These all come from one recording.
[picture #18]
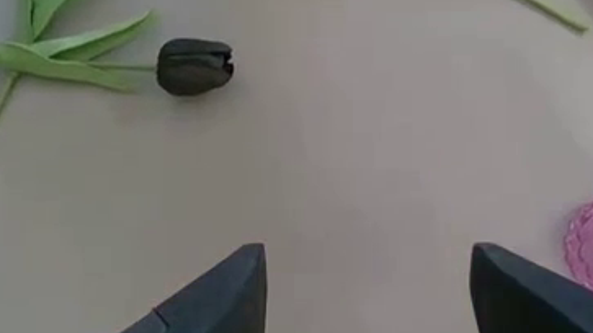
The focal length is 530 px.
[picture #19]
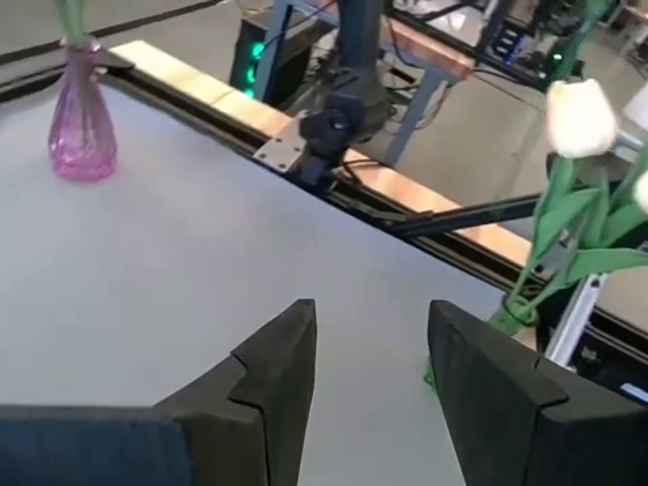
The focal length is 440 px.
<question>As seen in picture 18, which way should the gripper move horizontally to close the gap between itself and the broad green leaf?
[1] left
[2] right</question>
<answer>1</answer>
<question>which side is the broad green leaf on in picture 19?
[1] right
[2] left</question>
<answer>1</answer>
